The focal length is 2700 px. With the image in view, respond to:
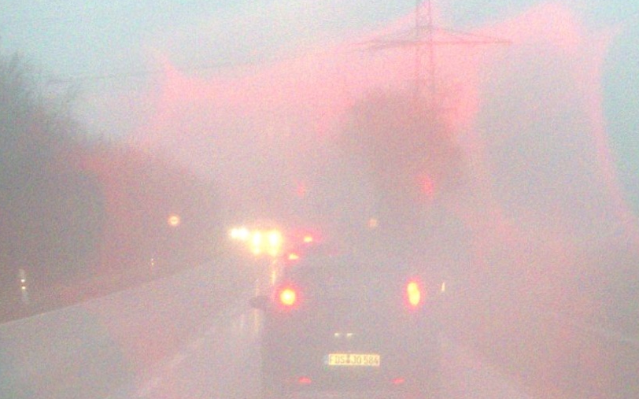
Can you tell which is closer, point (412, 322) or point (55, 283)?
point (412, 322)

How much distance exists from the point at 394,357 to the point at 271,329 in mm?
1117

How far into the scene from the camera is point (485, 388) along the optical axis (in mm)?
24280

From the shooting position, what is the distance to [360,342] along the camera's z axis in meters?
23.7

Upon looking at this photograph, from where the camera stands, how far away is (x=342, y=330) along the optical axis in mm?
23701

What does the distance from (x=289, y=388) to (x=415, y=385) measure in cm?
112

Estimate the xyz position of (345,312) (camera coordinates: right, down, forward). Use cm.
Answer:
(23, 99, 2374)

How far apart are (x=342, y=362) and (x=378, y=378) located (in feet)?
1.12

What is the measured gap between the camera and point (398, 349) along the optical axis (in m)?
23.7

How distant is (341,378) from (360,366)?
20cm

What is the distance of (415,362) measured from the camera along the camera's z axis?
23.6m

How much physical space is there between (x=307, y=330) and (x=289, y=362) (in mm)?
355

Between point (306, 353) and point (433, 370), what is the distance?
1.13m

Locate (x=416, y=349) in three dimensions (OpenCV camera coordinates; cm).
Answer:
(86, 131, 2371)

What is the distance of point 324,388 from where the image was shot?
2369 cm

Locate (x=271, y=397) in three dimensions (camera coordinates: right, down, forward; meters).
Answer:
(-0.43, 1.71, 23.52)

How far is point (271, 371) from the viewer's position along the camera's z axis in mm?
23604

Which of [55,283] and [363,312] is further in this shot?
[55,283]

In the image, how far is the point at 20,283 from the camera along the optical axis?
6019cm

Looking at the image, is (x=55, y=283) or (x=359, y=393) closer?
(x=359, y=393)

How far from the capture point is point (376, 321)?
2368 centimetres
